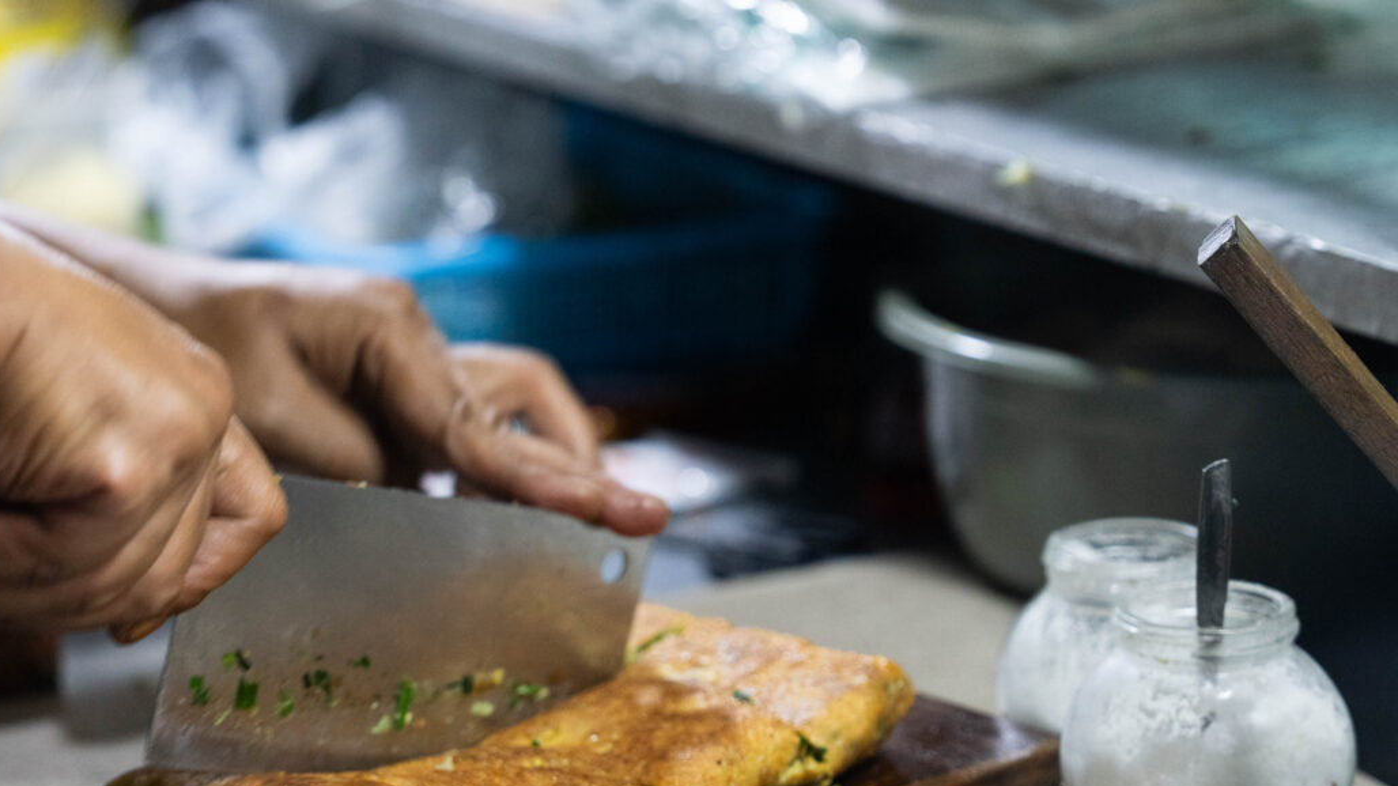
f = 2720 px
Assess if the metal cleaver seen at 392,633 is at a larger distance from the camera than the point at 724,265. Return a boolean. false
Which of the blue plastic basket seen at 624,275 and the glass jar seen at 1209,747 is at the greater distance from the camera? That would be the blue plastic basket.
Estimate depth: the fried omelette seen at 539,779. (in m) It's about 0.74 m away.
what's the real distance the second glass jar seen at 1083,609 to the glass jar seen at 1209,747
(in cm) Around 10 cm.
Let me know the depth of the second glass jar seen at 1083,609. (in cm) Its depth is about 82 cm.
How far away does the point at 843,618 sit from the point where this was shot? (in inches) Estimated at 40 in.
